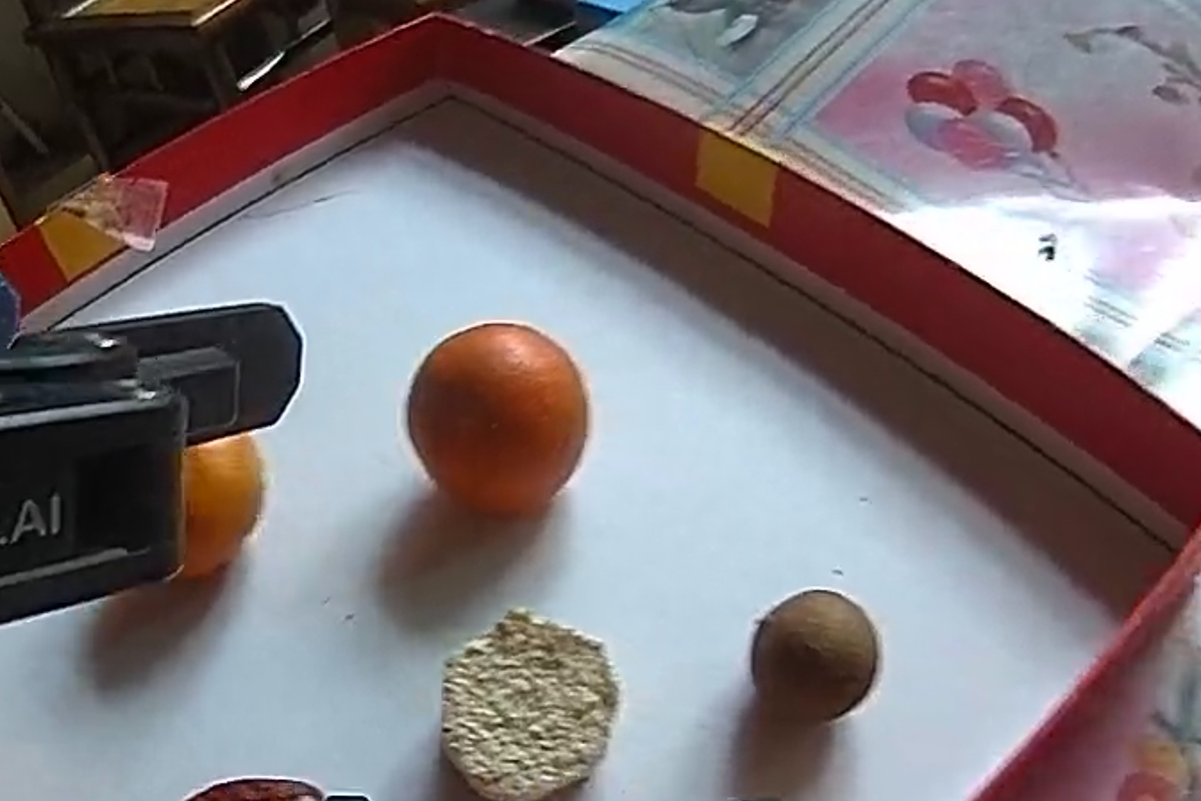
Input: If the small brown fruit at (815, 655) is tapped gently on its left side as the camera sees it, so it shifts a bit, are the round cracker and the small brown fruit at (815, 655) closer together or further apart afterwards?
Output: further apart
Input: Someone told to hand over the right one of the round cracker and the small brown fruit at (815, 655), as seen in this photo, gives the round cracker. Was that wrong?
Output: yes
